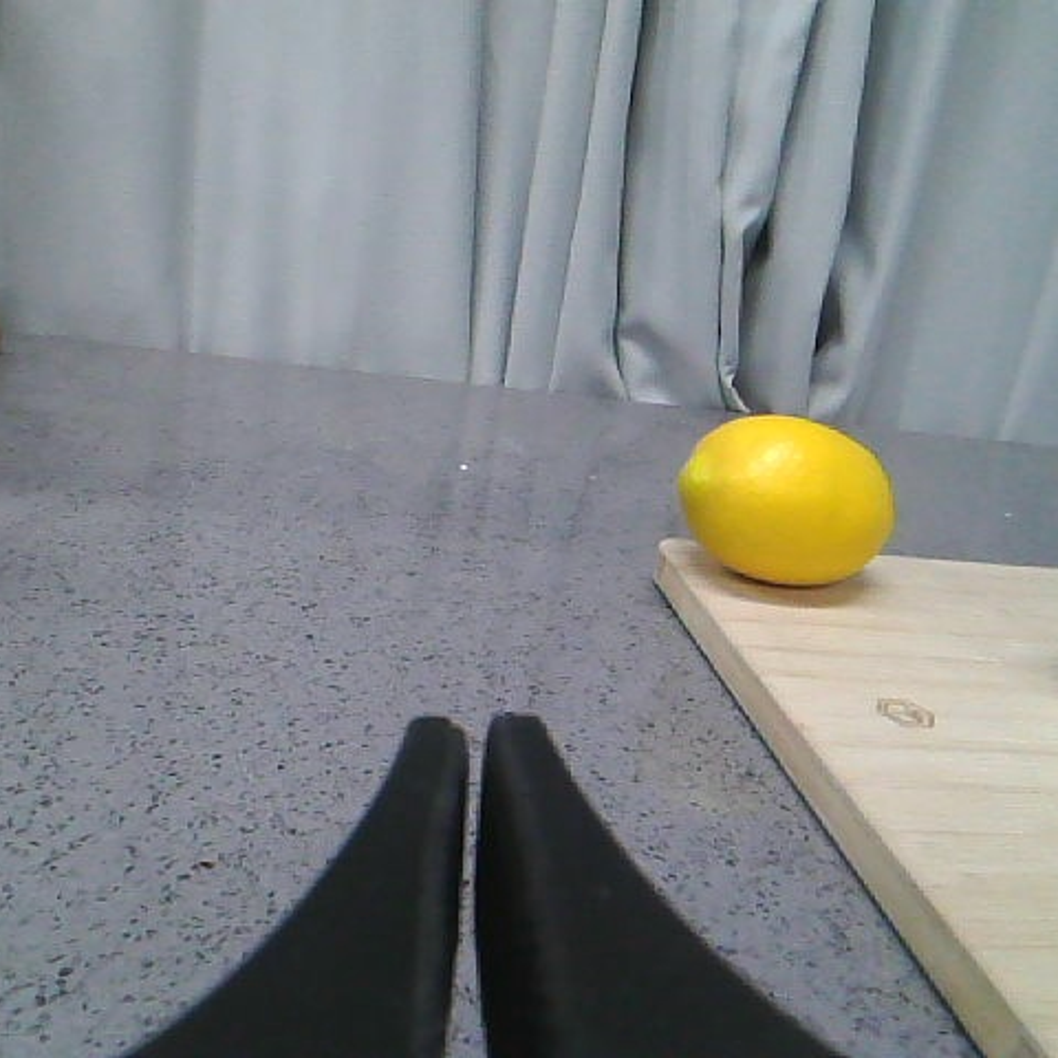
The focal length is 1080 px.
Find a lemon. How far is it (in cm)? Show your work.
Position in the image: (787, 497)
Edge pixels: (686, 463), (886, 538)
Size in pixels = √((886 - 686)² + (538 - 463)²) = 214 px
Actual size ≈ 7.9 cm
Depth = focal length × actual size / size in pixels = 1080 × 7.9 / 214 = 39.9 cm
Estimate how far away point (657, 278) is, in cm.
75.9
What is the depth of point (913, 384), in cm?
82.3
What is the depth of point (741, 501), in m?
0.393
